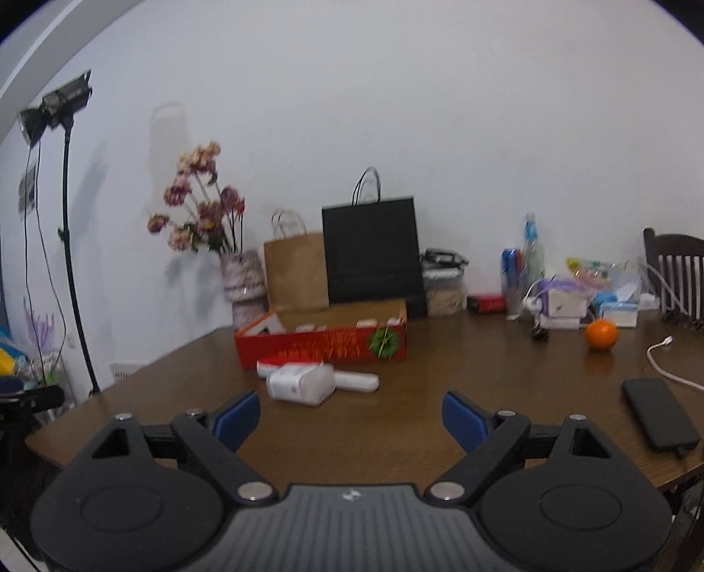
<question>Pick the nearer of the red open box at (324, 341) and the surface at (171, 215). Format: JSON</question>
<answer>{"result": "red open box at (324, 341)"}</answer>
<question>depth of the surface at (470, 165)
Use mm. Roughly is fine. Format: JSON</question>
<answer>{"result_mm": 850}</answer>
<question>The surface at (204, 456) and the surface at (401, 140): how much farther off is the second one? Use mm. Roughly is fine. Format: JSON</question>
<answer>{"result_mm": 802}</answer>
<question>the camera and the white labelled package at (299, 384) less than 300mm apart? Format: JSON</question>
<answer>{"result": false}</answer>
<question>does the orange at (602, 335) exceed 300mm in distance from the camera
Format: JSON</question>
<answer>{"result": true}</answer>
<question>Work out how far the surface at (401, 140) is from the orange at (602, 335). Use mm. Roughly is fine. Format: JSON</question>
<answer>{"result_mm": 754}</answer>
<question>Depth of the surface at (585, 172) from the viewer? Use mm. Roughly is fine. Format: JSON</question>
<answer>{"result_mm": 771}</answer>
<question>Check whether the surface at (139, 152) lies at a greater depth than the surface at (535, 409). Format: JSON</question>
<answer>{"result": true}</answer>
